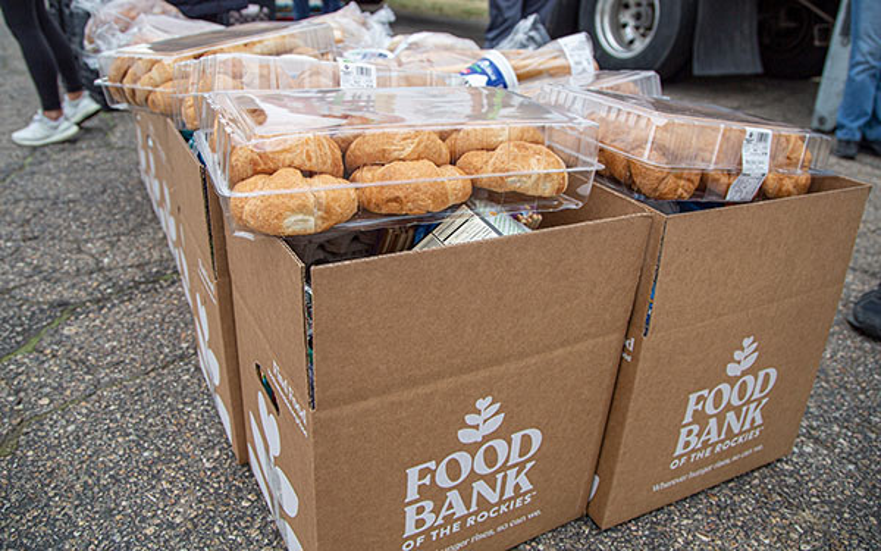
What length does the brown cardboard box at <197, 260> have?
43.1 cm
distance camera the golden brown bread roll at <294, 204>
67.7 cm
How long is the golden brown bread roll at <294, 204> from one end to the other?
10.8 cm
